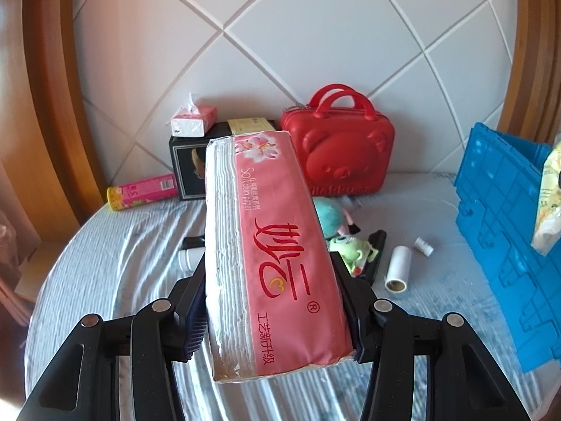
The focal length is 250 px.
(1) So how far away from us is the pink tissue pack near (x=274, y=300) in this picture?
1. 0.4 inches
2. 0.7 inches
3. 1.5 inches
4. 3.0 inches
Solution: 4. 3.0 inches
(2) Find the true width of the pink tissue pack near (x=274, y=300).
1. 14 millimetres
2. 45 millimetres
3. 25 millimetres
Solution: 2. 45 millimetres
